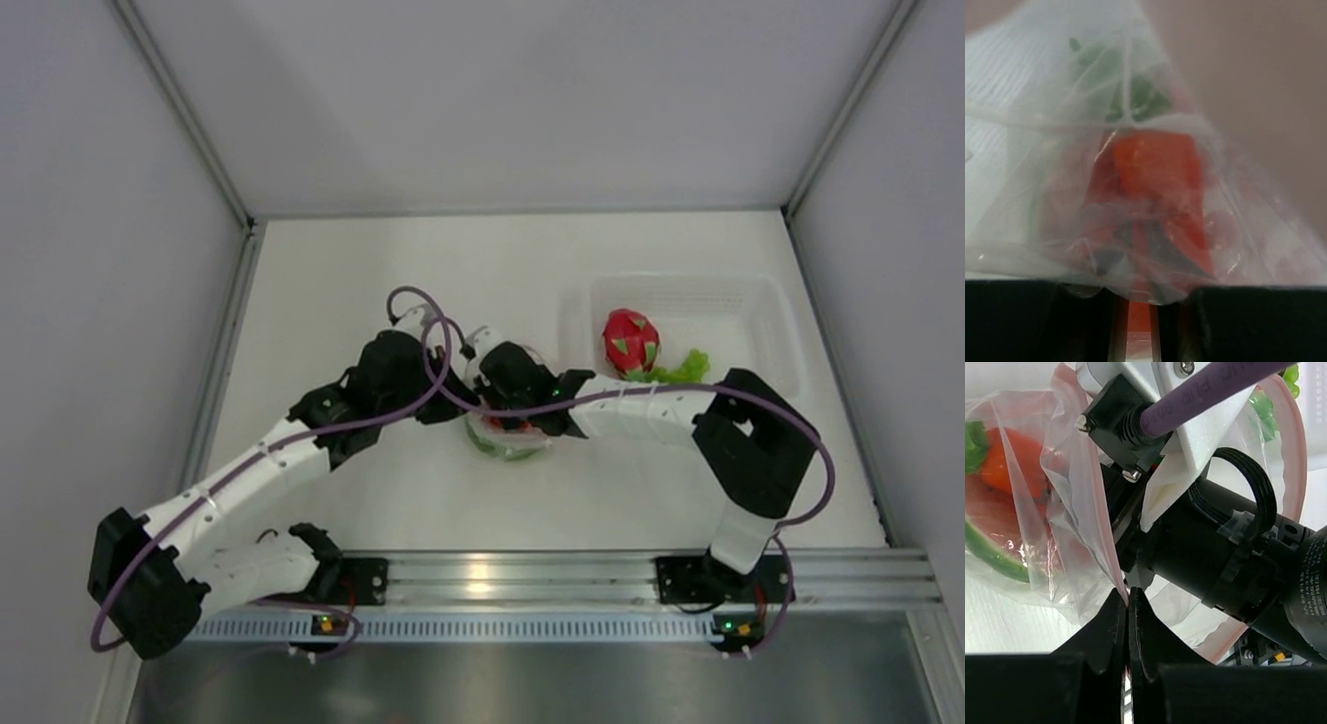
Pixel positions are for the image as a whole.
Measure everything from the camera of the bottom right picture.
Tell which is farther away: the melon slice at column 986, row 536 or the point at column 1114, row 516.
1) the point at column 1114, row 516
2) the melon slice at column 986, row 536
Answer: 2
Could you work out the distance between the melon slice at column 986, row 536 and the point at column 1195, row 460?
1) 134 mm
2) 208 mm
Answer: 2
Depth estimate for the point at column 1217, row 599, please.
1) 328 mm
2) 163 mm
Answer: 2
